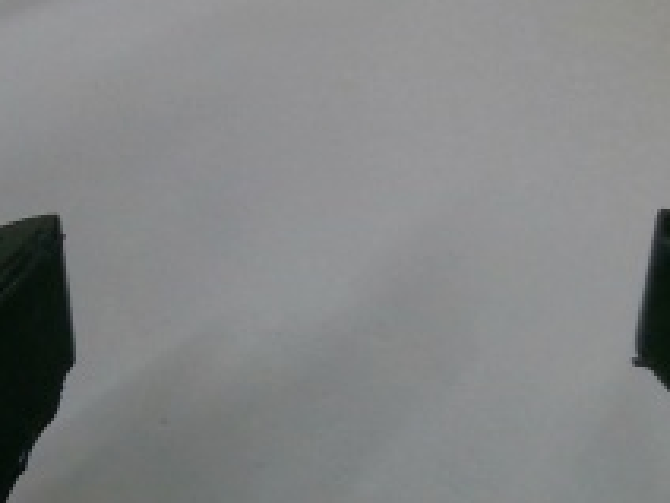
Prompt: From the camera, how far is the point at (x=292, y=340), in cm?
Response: 13.9

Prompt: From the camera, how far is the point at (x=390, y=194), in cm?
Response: 16.3

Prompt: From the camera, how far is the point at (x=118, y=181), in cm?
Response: 15.2

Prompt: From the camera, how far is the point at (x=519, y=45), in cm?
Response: 19.9

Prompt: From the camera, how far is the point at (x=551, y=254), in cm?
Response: 16.1

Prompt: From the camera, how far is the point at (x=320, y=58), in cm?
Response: 18.4

